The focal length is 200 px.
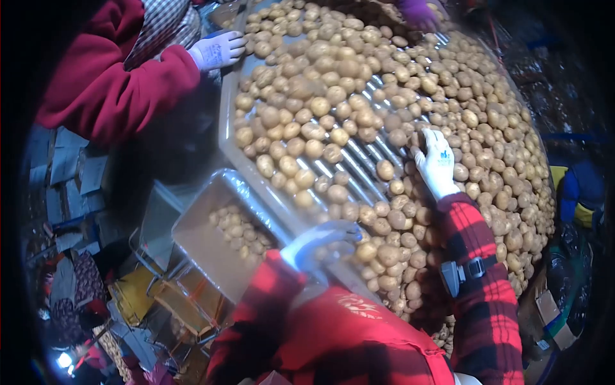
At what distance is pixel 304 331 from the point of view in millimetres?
260

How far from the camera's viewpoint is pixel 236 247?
0.66 m

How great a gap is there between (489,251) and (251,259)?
70.3 centimetres

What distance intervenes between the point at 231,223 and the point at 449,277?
676 millimetres

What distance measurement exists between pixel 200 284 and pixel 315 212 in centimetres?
70.9

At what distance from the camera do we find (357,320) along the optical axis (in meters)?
0.24

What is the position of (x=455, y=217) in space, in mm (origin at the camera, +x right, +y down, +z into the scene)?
(244, 6, 296)

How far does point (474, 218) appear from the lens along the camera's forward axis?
0.902 ft

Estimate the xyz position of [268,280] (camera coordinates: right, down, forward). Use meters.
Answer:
(-0.098, 0.126, 0.349)

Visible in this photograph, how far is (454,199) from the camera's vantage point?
0.990 ft

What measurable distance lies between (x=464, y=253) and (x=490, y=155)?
0.28 m

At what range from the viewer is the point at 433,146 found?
330 mm

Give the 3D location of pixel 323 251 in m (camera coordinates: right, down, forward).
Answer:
(0.007, 0.073, 0.375)

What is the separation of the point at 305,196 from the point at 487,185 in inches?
17.77

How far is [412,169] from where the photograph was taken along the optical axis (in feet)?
1.40

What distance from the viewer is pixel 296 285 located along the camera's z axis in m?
0.37

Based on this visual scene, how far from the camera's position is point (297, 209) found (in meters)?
0.45
